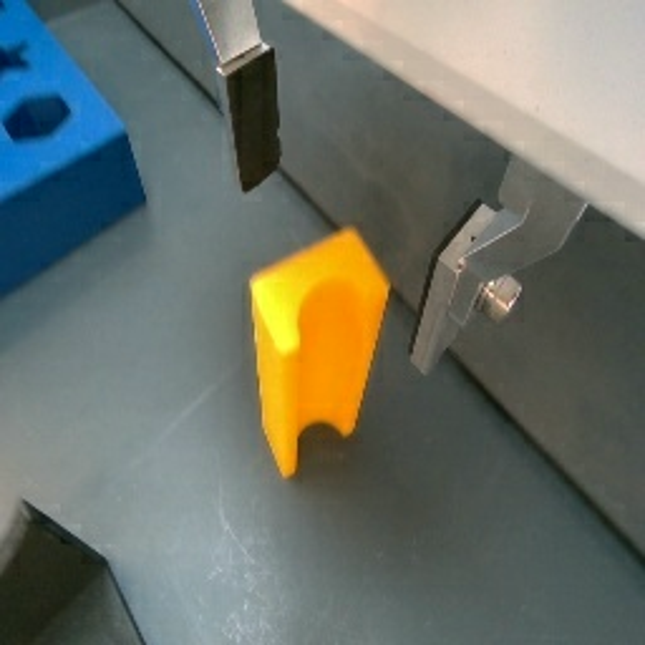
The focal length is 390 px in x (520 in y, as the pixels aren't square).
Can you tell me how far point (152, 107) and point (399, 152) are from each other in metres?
0.236

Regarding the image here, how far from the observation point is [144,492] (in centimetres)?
21.2

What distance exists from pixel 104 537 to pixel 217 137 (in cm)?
25.4

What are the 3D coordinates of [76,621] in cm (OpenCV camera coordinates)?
(-10.9, 10.3, 17.8)

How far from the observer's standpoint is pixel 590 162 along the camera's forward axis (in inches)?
2.43

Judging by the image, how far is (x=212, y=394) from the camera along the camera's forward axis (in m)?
0.239

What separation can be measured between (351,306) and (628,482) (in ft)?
0.564

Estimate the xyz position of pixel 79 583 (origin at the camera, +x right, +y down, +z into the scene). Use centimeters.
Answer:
(-10.7, 8.9, 17.7)

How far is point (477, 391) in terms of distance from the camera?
0.820 feet

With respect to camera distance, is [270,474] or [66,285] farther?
[66,285]

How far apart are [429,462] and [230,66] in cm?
18.6

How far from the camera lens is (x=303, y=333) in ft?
0.533

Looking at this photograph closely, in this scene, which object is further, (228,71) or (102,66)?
(102,66)

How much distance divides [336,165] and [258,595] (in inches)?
8.68

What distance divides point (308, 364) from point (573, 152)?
0.440 ft

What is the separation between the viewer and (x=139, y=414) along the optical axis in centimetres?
23.1

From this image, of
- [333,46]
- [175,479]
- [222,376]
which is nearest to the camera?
[175,479]

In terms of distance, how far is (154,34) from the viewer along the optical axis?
40.4 cm

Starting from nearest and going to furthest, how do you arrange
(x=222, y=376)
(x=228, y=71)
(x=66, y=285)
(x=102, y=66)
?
(x=228, y=71)
(x=222, y=376)
(x=66, y=285)
(x=102, y=66)

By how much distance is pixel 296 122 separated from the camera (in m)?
0.314

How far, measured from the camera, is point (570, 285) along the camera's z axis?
8.59 inches

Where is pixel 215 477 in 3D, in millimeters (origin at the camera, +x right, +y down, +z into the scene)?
(-55, 65, 218)

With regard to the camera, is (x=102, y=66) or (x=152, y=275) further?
(x=102, y=66)
